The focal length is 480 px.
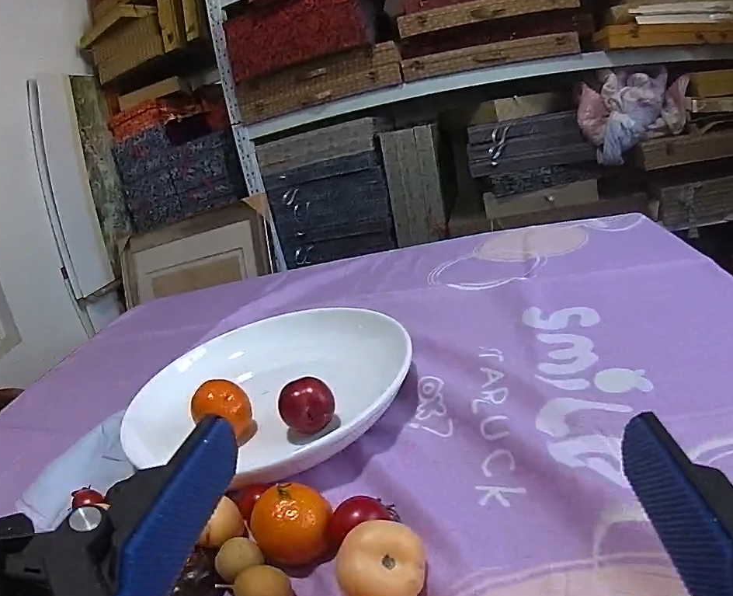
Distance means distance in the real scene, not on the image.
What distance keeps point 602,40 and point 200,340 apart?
1.29 meters

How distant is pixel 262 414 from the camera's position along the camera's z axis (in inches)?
15.16

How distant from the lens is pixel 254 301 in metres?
0.72

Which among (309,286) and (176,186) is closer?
(309,286)

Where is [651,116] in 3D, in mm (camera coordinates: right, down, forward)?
(788, -515, 1095)

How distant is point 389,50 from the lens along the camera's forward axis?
4.154 ft

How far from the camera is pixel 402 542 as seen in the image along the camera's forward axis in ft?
0.66

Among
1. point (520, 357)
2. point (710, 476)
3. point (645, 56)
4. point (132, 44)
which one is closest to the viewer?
point (710, 476)

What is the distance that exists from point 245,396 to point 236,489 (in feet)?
0.32

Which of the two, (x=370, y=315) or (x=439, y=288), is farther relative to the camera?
(x=439, y=288)

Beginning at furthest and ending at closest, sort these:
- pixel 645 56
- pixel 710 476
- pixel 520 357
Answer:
pixel 645 56
pixel 520 357
pixel 710 476

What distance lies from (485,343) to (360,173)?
114.3 centimetres

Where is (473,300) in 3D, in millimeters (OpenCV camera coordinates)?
(115, 3, 508)

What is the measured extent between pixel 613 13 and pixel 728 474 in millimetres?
1408

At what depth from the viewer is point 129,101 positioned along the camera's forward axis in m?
1.63

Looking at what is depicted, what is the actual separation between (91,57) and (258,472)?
2027 millimetres

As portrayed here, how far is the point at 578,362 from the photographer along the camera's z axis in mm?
347

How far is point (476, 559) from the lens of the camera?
8.22 inches

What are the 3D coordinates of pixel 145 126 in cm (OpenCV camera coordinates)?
(-88.1, -65.4, 164.0)

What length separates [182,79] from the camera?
1.66 metres

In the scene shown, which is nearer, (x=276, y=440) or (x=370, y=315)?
(x=276, y=440)

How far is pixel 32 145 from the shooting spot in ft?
4.36

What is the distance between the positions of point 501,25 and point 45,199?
63.69 inches
